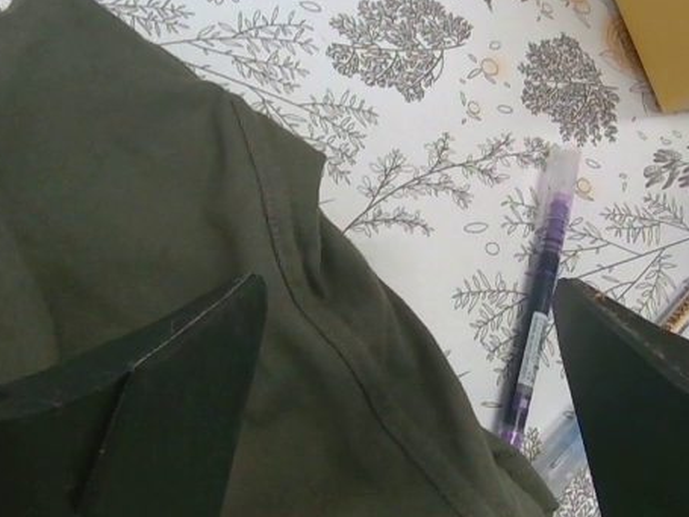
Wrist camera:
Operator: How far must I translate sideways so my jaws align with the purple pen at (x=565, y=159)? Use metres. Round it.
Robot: right by 0.07 metres
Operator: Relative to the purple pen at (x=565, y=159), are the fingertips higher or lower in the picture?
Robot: lower
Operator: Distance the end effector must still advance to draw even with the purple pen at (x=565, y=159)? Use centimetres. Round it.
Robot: approximately 12 centimetres
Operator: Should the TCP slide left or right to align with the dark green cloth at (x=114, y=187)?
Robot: left
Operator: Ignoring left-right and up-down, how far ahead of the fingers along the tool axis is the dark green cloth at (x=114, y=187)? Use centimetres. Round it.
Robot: approximately 4 centimetres
